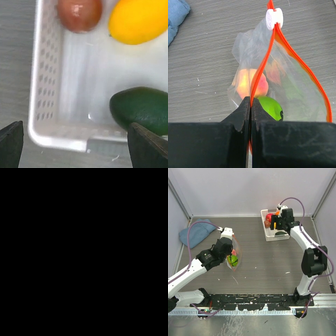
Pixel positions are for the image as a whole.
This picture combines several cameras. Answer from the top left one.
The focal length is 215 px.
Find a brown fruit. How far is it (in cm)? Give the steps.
Location: (79, 4)
Edge pixels: (57, 0), (101, 8)
Span in pixels = √((101 - 57)² + (8 - 0)²) = 45 px
True span ≈ 5.5 cm
Distance from the camera = focal length × true span / span in pixels = 215 × 5.5 / 45 = 26.3 cm
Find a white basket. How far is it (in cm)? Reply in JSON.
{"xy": [42, 49], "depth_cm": 24.3}
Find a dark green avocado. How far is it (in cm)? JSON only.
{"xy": [152, 111], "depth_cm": 23.2}
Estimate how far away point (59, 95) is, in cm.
31.1
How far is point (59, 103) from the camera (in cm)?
30.9
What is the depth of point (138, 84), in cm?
29.3
